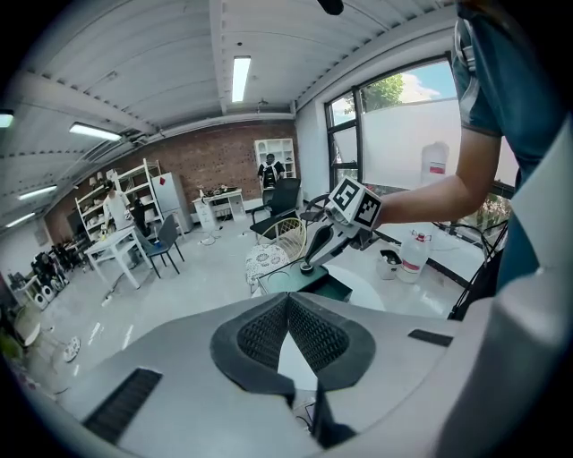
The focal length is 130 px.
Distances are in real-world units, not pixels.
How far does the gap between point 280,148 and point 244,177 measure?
4.972 feet

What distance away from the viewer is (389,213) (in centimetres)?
25.8

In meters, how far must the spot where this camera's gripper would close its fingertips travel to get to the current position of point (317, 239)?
0.22

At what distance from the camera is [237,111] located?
332.5 centimetres

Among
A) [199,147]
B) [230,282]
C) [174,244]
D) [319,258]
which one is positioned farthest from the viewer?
[199,147]

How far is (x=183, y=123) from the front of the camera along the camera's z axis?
2.96m

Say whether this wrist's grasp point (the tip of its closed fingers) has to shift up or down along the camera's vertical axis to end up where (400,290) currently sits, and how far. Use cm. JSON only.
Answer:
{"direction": "down", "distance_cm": 74.1}

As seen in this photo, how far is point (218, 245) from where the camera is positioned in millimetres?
2676

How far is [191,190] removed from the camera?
375.2 centimetres

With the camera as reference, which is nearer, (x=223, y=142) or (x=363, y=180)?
(x=363, y=180)

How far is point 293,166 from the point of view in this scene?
4.49 m

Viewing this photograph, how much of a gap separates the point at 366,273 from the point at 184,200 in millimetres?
5015

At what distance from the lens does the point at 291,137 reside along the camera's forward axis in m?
4.26

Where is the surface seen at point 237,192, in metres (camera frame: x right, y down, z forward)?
(-1.487, -0.995, 3.753)

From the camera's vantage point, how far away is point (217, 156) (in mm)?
3679

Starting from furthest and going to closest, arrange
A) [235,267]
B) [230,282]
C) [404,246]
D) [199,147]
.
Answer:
1. [199,147]
2. [235,267]
3. [230,282]
4. [404,246]

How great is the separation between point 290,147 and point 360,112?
8.015 ft

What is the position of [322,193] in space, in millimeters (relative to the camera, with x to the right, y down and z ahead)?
(1073, -1039, 4103)

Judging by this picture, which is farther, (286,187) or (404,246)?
(286,187)

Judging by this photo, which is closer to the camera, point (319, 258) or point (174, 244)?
point (319, 258)

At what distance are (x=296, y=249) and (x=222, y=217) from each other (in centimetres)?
322.3

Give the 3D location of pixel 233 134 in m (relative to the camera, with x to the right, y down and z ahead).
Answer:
(-1.740, -2.905, 3.599)

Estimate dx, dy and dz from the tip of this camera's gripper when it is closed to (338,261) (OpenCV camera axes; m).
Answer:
(0.768, 0.488, 1.867)

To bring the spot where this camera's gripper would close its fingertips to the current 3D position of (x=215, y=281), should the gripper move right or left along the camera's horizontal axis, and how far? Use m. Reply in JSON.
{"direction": "left", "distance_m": 1.058}

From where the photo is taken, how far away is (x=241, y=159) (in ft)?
13.07

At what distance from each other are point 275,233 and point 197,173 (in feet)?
12.11

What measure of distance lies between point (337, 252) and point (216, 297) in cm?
177.3
